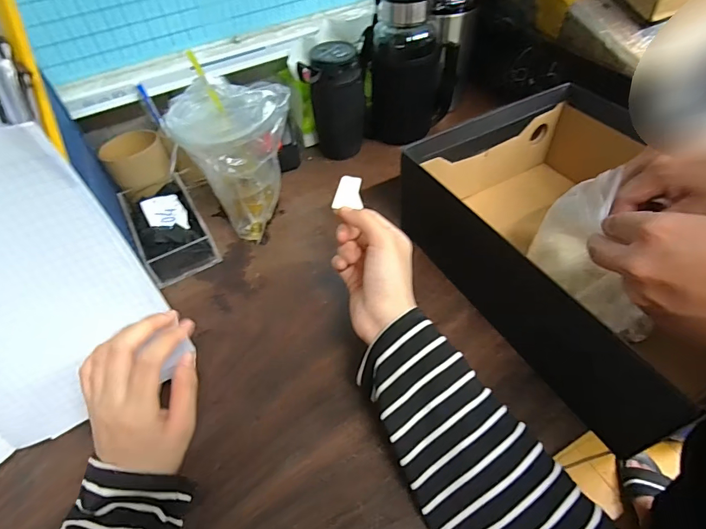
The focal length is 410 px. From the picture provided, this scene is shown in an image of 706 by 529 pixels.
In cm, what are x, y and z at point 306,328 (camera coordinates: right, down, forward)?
(-4.9, 6.8, 44.0)

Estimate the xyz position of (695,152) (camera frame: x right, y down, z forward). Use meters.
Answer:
(0.268, -0.087, 0.328)

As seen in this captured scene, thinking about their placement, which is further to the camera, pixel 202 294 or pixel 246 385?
pixel 202 294

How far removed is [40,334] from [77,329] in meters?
0.025

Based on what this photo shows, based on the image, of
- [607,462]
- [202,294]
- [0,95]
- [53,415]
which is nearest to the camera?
[0,95]

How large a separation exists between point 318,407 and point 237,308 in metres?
0.151

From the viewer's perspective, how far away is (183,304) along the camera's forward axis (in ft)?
1.535

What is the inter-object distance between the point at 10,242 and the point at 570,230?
1.565 feet

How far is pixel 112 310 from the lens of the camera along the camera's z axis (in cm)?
34.8

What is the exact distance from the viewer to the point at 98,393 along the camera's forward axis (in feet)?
0.966

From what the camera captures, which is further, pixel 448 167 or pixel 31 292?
pixel 448 167

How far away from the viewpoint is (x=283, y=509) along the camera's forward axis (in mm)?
330

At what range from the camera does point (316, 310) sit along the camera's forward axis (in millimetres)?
453

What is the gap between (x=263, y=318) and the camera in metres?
0.451

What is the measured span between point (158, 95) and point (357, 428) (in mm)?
479

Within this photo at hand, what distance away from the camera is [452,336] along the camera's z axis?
41.7 cm

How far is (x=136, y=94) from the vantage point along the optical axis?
20.70 inches

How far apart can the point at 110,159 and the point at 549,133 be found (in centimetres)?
57.3

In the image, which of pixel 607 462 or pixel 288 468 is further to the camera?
pixel 607 462

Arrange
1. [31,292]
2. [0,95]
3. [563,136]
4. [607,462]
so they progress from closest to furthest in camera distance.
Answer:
[0,95] → [31,292] → [563,136] → [607,462]

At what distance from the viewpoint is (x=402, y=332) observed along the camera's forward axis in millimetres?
324

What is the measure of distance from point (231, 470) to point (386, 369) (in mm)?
159

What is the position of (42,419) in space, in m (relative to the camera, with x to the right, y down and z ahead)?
(-0.277, 0.138, 0.365)
